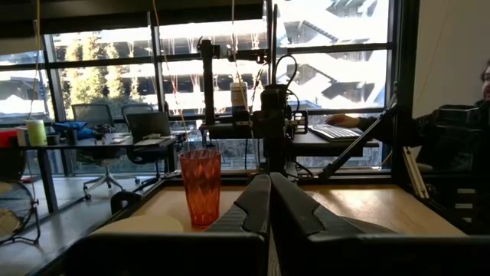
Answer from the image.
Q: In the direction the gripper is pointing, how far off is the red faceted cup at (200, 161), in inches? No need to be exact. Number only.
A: 14
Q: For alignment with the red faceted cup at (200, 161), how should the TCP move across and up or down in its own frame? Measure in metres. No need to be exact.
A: 0.11 left, 0.16 down
